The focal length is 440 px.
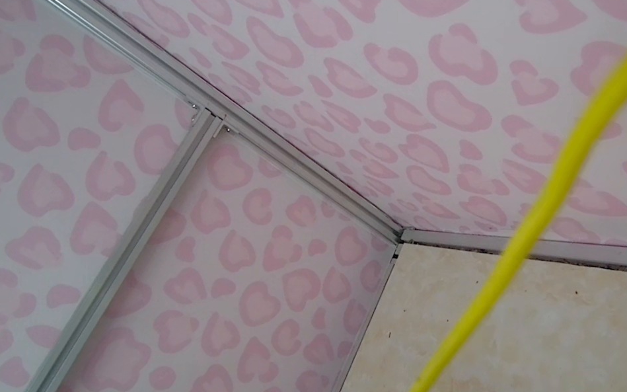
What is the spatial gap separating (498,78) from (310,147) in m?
0.421

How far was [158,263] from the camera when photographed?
734 mm

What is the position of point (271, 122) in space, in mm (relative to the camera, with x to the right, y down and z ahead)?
(-61, -111, 746)

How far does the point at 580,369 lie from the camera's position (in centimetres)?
42.7

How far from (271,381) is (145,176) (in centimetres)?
38.3

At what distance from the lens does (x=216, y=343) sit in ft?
2.513

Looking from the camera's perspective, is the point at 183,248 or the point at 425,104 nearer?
the point at 425,104

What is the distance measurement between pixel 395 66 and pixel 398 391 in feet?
1.461

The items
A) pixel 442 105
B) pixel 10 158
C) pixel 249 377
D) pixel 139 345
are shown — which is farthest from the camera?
pixel 249 377

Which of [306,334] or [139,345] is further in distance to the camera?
[306,334]

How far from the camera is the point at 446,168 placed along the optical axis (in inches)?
21.73

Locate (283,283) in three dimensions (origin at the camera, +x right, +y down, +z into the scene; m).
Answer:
(-0.047, 0.147, 0.811)

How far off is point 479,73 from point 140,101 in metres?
0.529

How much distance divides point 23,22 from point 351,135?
0.451m

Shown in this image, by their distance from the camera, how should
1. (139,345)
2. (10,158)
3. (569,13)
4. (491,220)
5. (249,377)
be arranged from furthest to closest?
(249,377) > (139,345) > (10,158) > (491,220) > (569,13)

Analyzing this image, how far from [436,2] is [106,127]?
53.8 cm

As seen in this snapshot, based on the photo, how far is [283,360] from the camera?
81.1cm

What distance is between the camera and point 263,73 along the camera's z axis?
23.89 inches

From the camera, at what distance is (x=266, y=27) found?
504mm

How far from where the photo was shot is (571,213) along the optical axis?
47.3 centimetres

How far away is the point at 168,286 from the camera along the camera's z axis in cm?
73.9

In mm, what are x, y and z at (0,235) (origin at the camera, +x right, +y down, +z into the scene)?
(-395, 48, 662)

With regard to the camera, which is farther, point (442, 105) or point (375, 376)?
point (375, 376)
